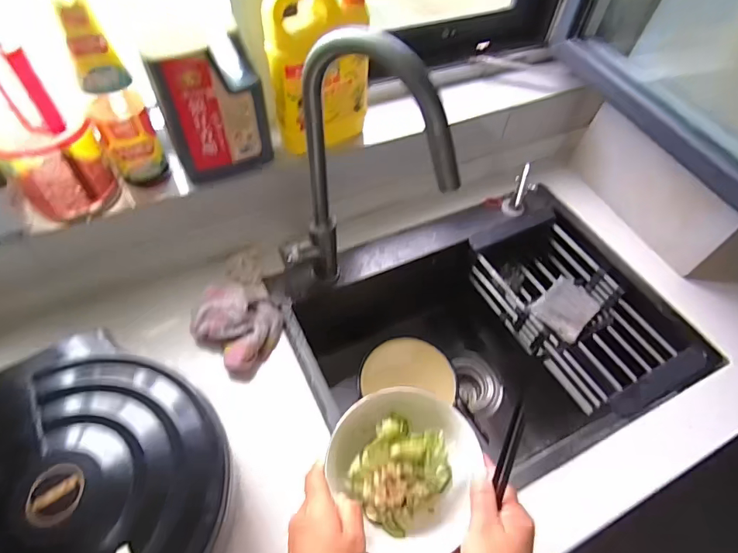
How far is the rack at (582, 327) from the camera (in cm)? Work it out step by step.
Edge pixels: (493, 225), (664, 397)
True size ~ 43.0 cm
Size in the image = sqrt((664 - 493)**2 + (397 - 225)**2) = 243 px
Focal length ~ 440 px
Distance = focal length * true size / size in the image = 440 * 43.0 / 243 = 77.9 cm
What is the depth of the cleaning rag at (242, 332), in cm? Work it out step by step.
Edge pixels: (201, 300), (272, 351)
True size ~ 13.0 cm
Size in the image = sqrt((272 - 201)**2 + (351 - 300)**2) = 87 px
Distance = focal length * true size / size in the image = 440 * 13.0 / 87 = 65.7 cm
